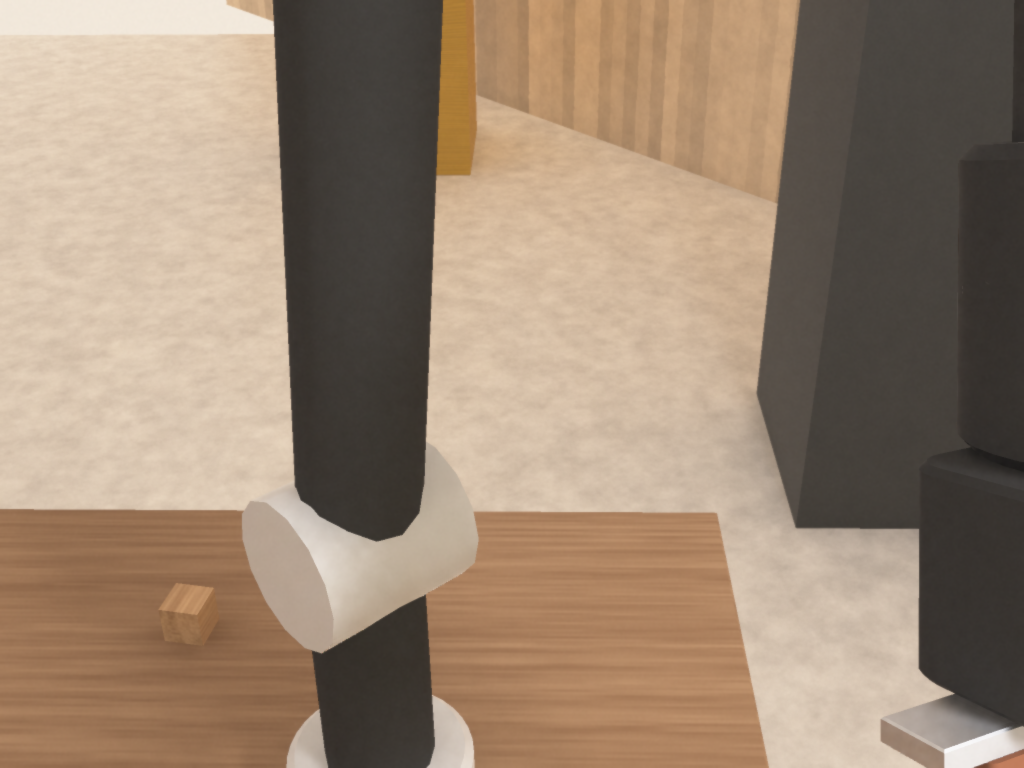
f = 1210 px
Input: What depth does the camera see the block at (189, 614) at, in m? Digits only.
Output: 0.666
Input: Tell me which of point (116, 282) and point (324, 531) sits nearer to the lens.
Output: point (324, 531)
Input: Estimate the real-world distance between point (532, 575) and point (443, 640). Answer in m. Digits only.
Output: 0.075
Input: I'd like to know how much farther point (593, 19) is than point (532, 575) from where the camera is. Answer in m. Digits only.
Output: 2.849
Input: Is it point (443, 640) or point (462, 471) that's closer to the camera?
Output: point (443, 640)
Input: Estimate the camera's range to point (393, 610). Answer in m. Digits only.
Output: 0.493
